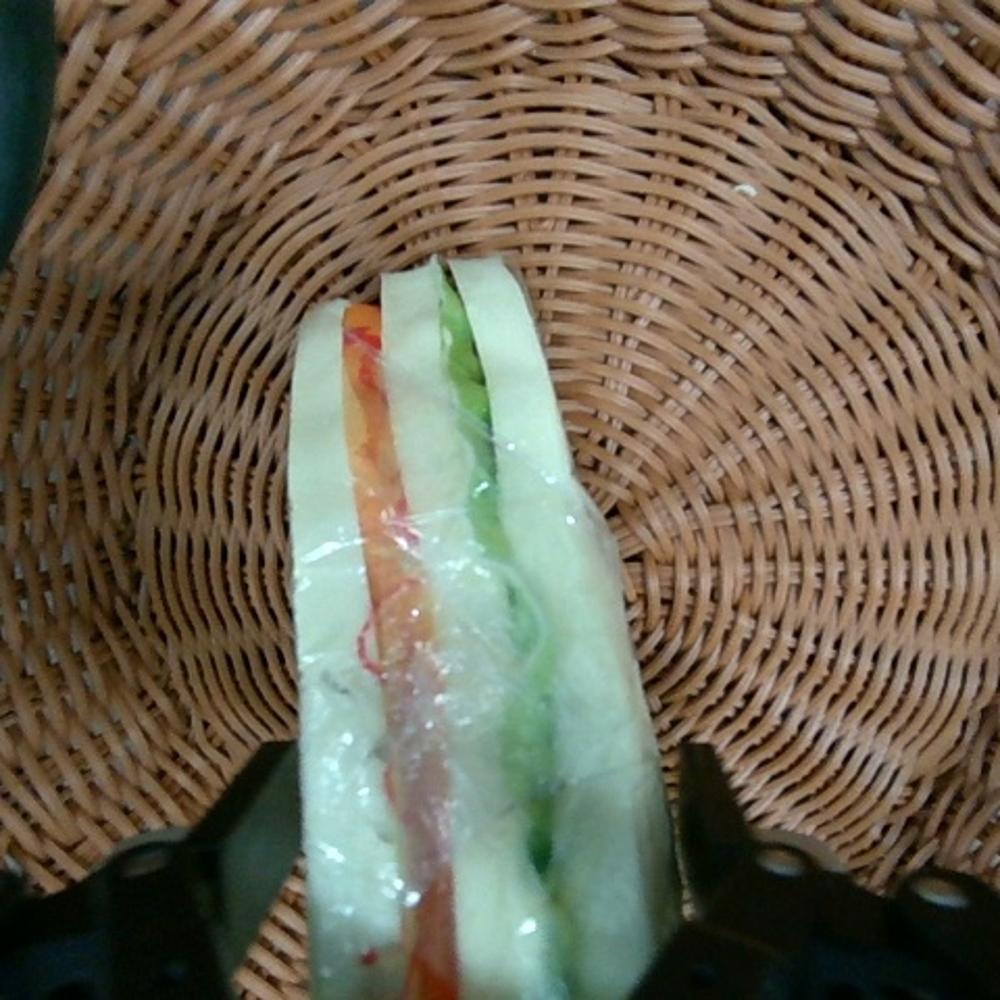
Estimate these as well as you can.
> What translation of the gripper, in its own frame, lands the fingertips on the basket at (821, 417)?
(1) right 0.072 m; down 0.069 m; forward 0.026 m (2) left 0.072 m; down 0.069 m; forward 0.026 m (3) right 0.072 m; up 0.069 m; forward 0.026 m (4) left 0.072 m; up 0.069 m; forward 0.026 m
(3)
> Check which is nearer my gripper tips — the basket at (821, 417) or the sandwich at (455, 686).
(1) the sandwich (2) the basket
(1)
